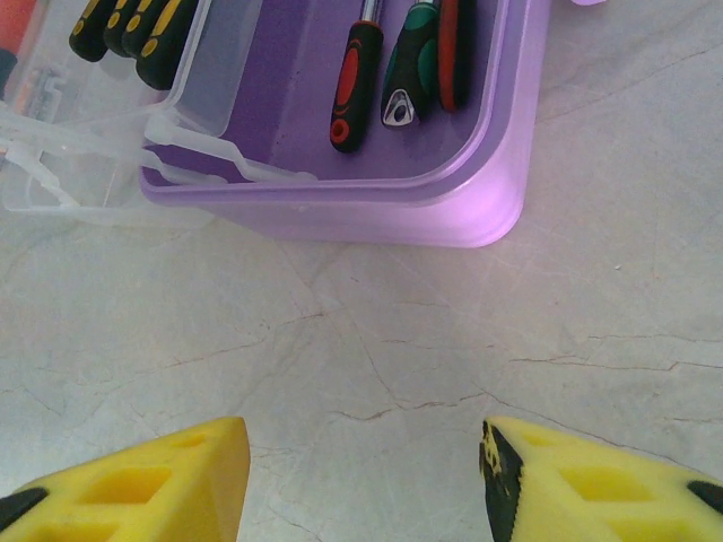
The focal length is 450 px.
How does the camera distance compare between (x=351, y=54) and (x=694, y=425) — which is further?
(x=351, y=54)

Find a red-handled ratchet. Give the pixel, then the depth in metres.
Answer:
(356, 79), 0.214 metres

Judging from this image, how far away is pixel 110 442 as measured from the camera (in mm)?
260

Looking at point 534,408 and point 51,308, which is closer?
point 534,408

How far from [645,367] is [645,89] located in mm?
103

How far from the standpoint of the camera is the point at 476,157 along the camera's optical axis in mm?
114

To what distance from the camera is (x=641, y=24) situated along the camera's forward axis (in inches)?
6.78

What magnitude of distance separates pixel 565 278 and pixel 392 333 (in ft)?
0.234

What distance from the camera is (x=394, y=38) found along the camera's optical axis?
22.7 centimetres

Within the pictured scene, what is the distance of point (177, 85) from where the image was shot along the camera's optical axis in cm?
14.2

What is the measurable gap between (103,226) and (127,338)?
0.320 feet

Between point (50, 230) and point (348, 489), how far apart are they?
33.0 cm

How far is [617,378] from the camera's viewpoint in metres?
0.146

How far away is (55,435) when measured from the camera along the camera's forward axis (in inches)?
11.33

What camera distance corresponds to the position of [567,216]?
0.167 meters

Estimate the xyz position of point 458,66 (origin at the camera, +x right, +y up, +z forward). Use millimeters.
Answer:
(43, 88, 188)

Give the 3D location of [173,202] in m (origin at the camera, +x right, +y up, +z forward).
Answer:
(-0.071, 0.027, 0.172)

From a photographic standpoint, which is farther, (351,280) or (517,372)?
(351,280)
